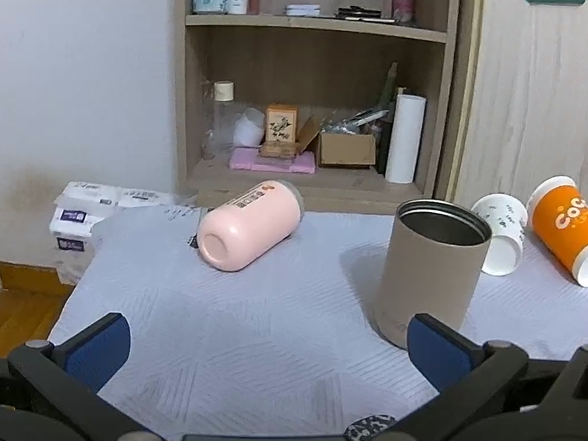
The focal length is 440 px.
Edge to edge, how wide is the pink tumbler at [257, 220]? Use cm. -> 5.9 cm
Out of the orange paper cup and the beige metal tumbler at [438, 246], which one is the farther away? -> The orange paper cup
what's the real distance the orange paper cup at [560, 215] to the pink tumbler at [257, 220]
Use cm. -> 37.0 cm
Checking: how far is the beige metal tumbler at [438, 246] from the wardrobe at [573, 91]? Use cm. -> 62.1 cm
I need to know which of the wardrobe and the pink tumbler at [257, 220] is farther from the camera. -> The wardrobe
